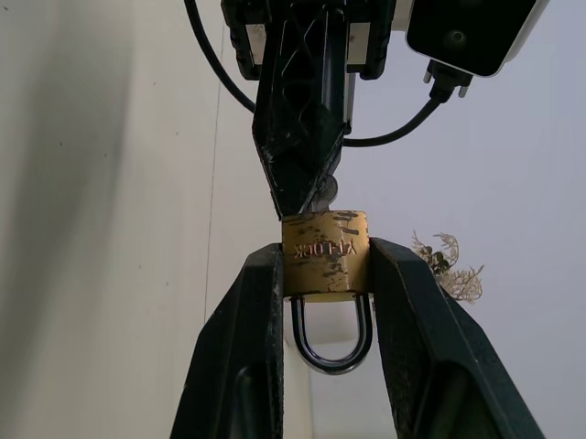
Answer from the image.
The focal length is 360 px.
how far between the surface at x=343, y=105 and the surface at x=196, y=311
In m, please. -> about 0.230 m
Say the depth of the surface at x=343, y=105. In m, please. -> about 0.106 m
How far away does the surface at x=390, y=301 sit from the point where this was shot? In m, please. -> about 0.079 m
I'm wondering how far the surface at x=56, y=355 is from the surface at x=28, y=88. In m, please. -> about 0.118 m
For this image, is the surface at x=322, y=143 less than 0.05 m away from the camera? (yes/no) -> no
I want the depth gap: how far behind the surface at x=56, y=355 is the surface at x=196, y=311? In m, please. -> about 0.135 m
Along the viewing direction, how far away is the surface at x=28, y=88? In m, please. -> about 0.158 m
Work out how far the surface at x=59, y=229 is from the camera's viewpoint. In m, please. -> about 0.164 m
